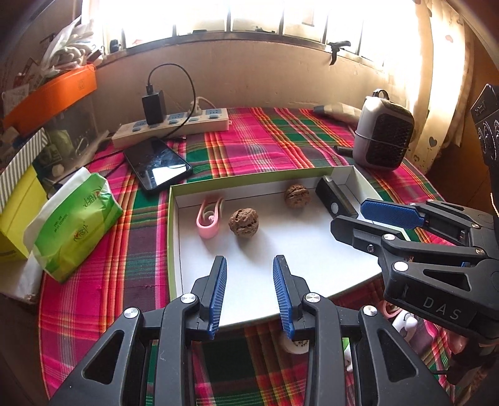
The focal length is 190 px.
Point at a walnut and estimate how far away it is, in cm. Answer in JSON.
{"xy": [243, 221], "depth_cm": 17.8}
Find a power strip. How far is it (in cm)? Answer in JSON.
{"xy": [214, 119], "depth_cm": 34.1}
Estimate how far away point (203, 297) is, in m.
0.08
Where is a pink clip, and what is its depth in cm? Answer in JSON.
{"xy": [210, 213], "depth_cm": 19.8}
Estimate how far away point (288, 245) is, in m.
0.19
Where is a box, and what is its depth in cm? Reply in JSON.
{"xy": [331, 267], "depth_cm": 17.7}
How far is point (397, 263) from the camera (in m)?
0.06
